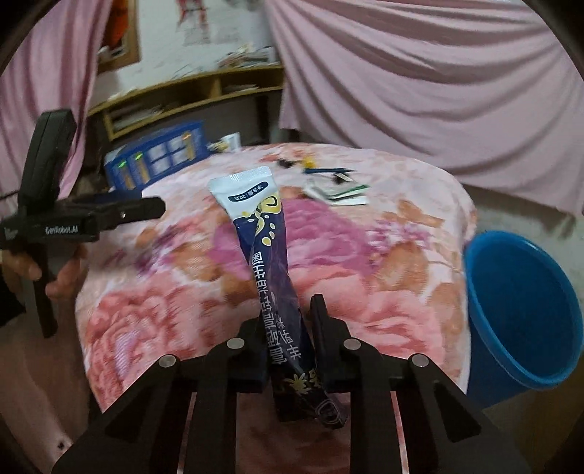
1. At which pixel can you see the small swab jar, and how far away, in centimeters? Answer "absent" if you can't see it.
absent
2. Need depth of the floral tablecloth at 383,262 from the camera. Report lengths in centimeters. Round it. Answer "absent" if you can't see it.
15 centimetres.
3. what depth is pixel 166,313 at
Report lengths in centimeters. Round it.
Pixel 166,313 sits about 12 centimetres away.
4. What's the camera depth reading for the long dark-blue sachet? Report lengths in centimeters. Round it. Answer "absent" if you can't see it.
About 10 centimetres from the camera.
